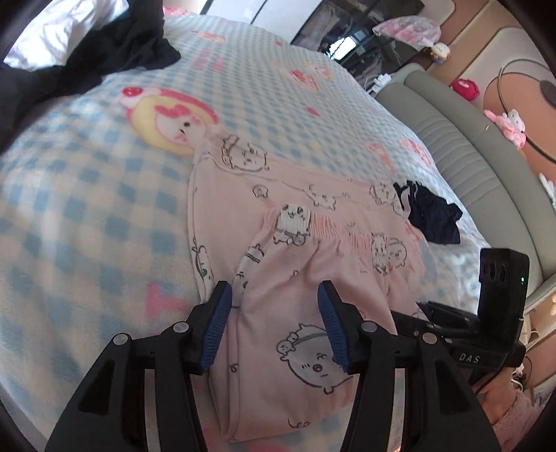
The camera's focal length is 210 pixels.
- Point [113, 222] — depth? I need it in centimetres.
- 9.6 centimetres
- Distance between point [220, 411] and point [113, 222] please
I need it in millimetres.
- 115 millimetres
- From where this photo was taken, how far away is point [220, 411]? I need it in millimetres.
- 75 millimetres
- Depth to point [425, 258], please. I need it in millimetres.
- 282 millimetres
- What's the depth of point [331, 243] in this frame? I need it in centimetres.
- 15.1 centimetres
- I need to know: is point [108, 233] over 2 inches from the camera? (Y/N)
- Y
